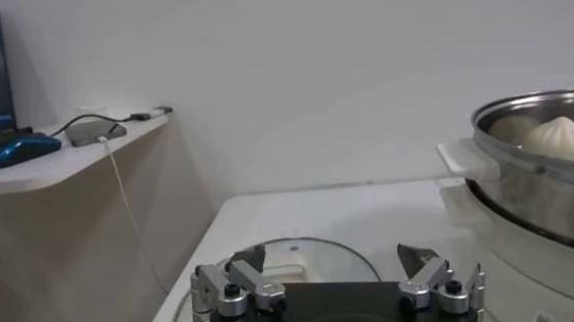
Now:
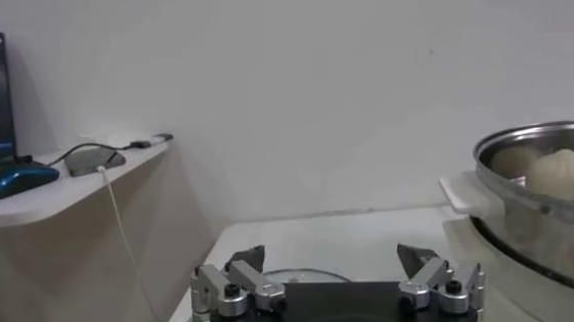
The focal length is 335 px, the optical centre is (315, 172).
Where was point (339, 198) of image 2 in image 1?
[339, 171]
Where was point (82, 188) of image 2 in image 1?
[85, 157]
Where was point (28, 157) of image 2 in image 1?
[29, 129]
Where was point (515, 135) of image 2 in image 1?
[513, 104]
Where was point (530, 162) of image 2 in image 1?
[528, 130]
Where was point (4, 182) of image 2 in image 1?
[7, 151]
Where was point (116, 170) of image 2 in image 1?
[118, 140]
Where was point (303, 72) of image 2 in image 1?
[302, 43]
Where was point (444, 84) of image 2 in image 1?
[445, 56]
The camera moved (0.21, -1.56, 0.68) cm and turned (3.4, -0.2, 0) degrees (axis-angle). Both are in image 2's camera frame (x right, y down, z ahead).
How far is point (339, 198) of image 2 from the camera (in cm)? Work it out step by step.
In image 1: (339, 171)
Lens distortion: small
Corrected for the turn = (339, 171) rotated by (-3.4, 0.2, 0) degrees = (340, 191)
Shift in y = 191 − 198 = -7 px, too small to triangulate
Depth by eye ≈ 74.1 cm
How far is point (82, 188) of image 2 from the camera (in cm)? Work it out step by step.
In image 1: (85, 157)
Lens distortion: small
Corrected for the turn = (85, 157) rotated by (-3.4, 0.2, 0) degrees = (87, 177)
Shift in y = 177 − 188 = -11 px
Pixels from centre = 177 − 172 = 5 px
Depth = (focal length × move down − pixels from centre × move ahead) ÷ shift = (335 × (-1.56) − 5 × 0.68) ÷ (-11) = (-522.6 − 3.4) ÷ (-11) = -526 ÷ (-11) = 47.8 cm
